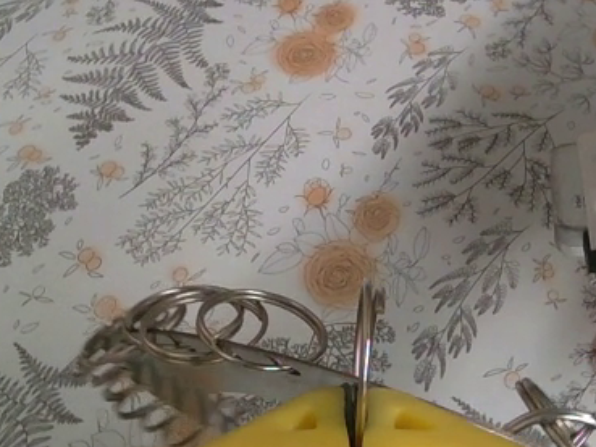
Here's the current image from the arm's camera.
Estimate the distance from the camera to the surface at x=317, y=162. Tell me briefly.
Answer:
Maybe 38.7 cm.
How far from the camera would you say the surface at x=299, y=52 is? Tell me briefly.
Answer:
Close to 43.8 cm.
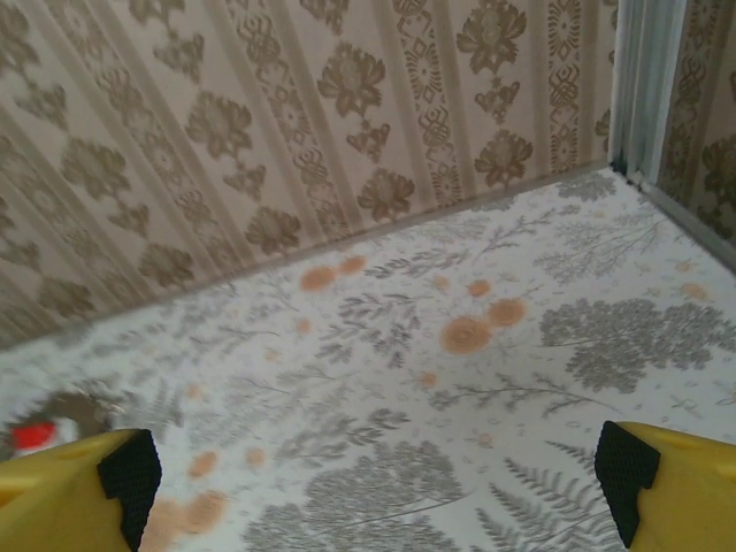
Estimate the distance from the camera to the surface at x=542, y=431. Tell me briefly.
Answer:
Maybe 30.1 cm.
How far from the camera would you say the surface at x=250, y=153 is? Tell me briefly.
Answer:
Close to 47.6 cm.
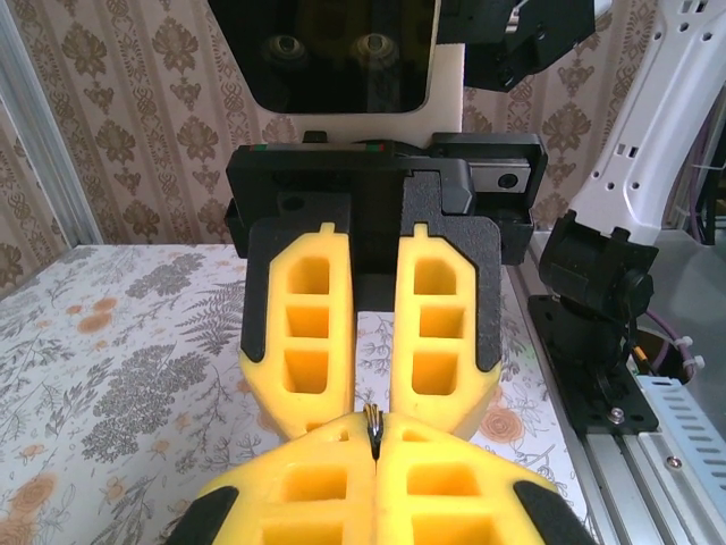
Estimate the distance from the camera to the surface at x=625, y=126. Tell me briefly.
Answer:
Maybe 34.7 cm.
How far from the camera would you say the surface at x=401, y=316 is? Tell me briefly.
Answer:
Close to 10.7 cm.
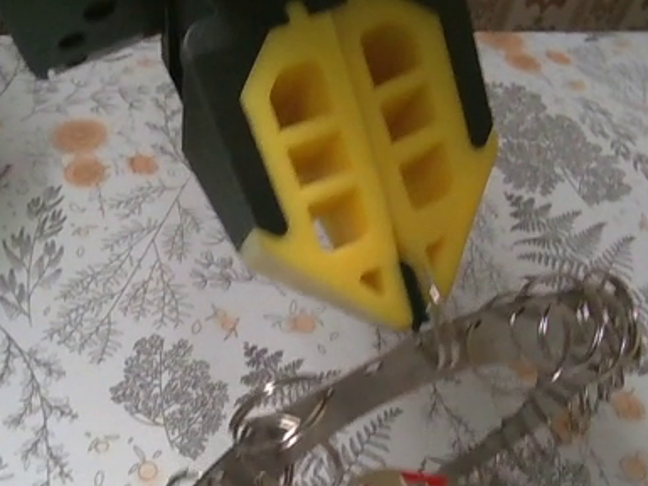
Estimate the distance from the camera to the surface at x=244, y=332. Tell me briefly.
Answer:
Maybe 36.1 cm.
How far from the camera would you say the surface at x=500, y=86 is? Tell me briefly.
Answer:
Close to 58.8 cm.
